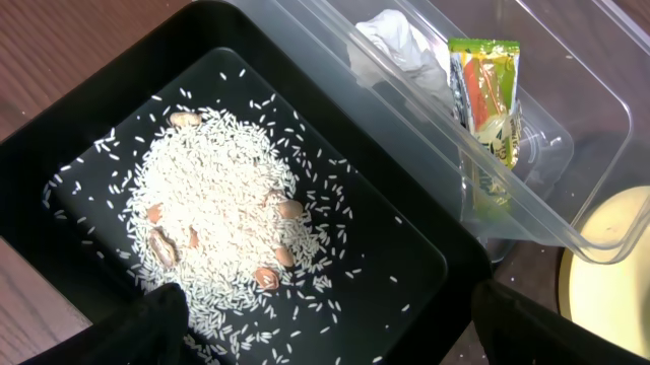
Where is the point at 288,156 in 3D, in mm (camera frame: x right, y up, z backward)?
(-28, 20, -242)

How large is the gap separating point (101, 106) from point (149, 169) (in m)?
0.05

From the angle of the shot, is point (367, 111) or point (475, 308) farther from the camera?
point (367, 111)

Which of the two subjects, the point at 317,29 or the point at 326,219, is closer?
the point at 317,29

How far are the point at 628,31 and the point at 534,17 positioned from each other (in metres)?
0.10

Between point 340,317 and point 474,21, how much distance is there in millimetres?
279

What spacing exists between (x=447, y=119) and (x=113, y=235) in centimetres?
21.6

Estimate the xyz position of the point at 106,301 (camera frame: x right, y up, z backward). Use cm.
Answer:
(-13.1, -7.0, -19.2)

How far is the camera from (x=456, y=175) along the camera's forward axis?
195 mm

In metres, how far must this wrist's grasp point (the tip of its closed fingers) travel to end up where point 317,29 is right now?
0.14

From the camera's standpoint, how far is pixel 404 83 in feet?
0.51

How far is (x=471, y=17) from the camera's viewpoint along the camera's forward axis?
29.6 cm

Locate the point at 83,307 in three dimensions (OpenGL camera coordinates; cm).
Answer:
(-13.0, -6.7, -17.4)

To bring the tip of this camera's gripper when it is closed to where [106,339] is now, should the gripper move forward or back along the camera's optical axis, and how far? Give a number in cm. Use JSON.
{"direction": "back", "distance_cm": 3.3}

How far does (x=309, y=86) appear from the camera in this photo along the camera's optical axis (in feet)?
0.72

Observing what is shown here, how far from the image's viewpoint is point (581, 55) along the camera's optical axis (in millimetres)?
310

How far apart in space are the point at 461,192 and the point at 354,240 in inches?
3.19

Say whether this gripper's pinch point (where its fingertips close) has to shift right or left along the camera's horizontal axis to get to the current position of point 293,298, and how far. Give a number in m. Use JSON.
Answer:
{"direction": "left", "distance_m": 0.023}

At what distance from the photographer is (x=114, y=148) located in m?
0.22

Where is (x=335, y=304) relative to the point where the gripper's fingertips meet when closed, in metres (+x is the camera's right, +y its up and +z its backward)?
(0.007, -0.051, -0.136)

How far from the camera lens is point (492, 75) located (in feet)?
0.79

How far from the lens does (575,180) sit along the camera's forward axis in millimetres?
282

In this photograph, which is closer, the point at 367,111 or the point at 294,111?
the point at 367,111

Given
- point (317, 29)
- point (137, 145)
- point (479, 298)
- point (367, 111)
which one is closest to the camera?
point (479, 298)

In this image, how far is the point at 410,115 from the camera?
0.17 meters

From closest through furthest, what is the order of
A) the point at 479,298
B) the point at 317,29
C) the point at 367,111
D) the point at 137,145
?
the point at 479,298
the point at 317,29
the point at 367,111
the point at 137,145

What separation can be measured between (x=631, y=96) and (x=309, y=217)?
0.33m
